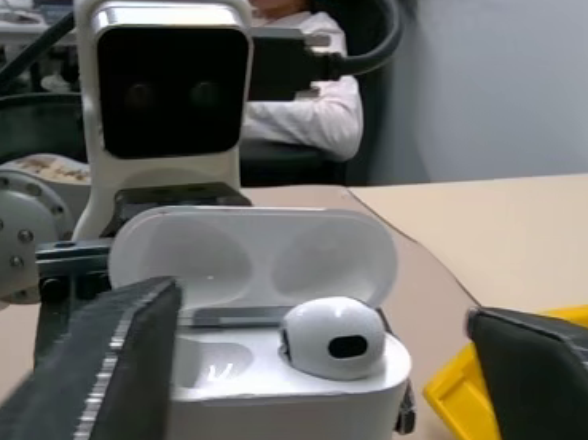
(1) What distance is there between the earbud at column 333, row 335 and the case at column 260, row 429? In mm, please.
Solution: around 20 millimetres
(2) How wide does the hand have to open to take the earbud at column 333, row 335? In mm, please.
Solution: around 18 millimetres
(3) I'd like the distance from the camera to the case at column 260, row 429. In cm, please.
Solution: around 10.8 centimetres
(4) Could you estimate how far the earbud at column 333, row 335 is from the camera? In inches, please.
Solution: around 4.3 inches
